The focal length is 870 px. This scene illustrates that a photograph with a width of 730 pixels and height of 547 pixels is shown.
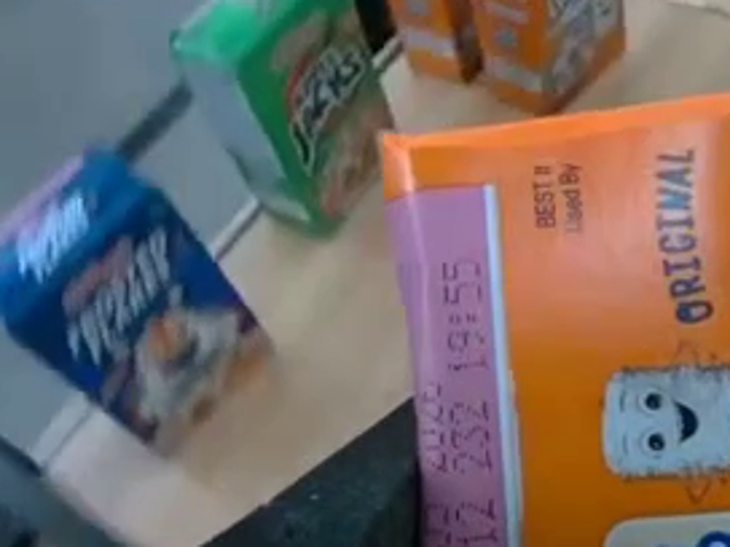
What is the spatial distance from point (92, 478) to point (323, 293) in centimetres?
13.2

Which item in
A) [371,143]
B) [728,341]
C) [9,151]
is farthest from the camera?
[9,151]

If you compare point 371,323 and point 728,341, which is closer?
point 728,341

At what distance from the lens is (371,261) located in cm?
44.4

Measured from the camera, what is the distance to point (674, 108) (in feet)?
0.275

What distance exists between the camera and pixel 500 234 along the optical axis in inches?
3.36

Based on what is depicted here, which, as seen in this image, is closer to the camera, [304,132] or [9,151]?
[304,132]

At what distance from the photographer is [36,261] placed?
32.4cm

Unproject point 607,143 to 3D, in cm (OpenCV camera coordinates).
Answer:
(2.4, -1.3, 8.4)

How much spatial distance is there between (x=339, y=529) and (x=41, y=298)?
0.890 ft

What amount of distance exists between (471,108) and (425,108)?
0.027 m

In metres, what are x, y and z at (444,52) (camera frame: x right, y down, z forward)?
(0.045, -0.123, 0.483)

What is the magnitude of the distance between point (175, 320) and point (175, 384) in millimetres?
33

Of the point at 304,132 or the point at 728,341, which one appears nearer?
the point at 728,341

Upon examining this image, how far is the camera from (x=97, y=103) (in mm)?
2086

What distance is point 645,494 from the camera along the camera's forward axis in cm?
7.9

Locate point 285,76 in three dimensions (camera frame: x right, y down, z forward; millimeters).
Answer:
(-32, -86, 390)

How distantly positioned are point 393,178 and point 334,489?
3.1cm

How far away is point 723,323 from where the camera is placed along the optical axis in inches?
3.10

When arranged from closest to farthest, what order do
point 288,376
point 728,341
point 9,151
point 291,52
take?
point 728,341
point 291,52
point 288,376
point 9,151

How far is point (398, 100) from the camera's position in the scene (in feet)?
1.660

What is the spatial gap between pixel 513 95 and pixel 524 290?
1.321 feet

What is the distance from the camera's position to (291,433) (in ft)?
1.314
